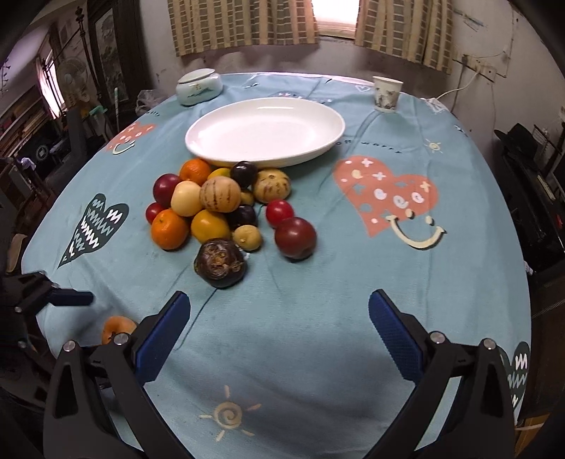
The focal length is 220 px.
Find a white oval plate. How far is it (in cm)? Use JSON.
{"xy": [265, 131], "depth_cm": 34.6}
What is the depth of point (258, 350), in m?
0.159
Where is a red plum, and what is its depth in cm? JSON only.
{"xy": [295, 238], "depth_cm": 18.9}
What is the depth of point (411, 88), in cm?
77.0
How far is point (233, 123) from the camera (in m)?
0.372
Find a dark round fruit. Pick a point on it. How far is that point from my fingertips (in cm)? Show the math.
Where the fingertips would meet: at (281, 290), depth: about 12.9 cm
Dark round fruit: at (219, 263), depth: about 18.5 cm
Forward = object depth - fingertip depth = 18.5 - 12.9 = 5.6 cm
Right of the fingertips: about -5.4 cm
Down from the fingertips: about -0.8 cm
Straight-line distance = sqrt(forward^2 + right^2 + down^2) = sqrt(5.6^2 + (-5.4)^2 + (-0.8)^2) = 7.8 cm
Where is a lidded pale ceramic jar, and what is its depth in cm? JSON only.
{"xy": [200, 87], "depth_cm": 44.6}
